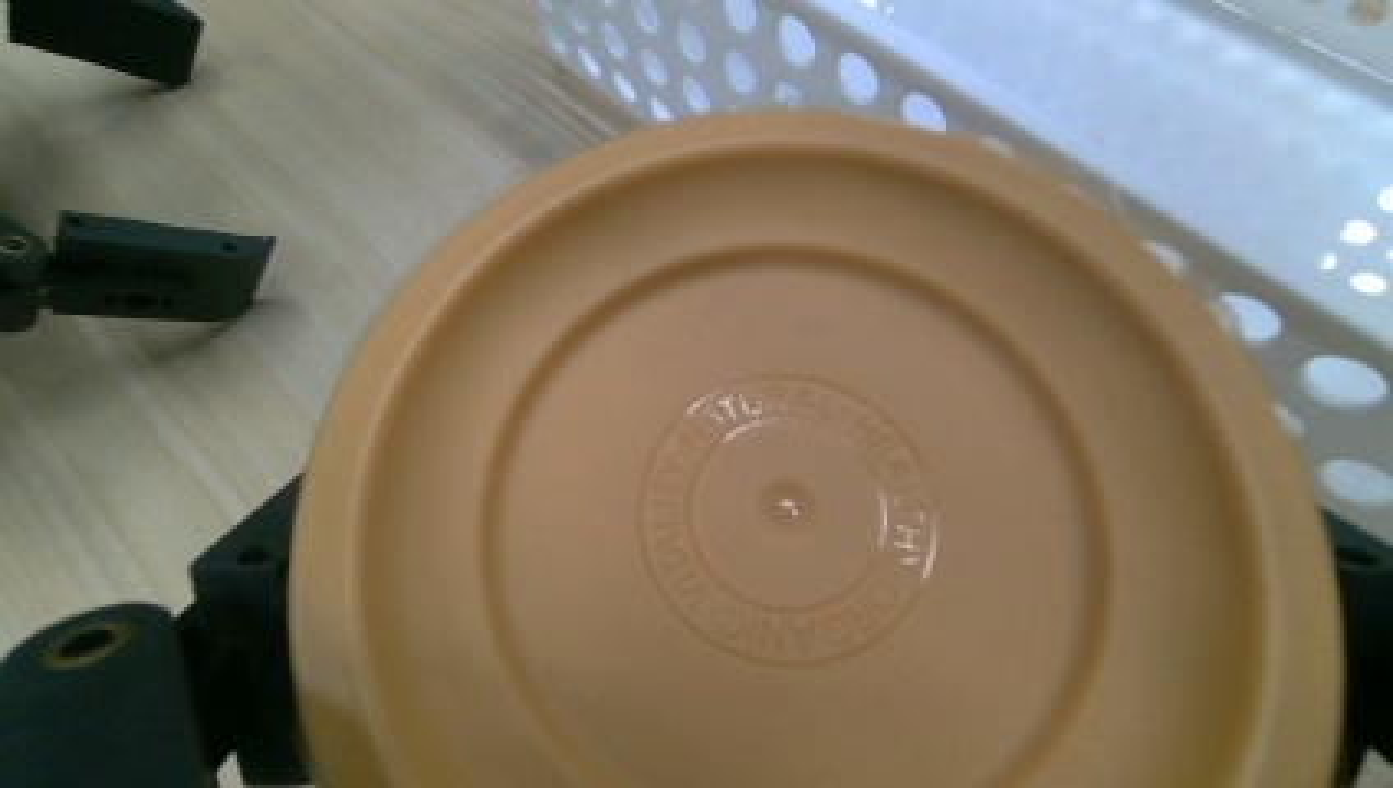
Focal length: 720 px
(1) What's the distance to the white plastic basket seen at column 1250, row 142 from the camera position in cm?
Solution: around 20 cm
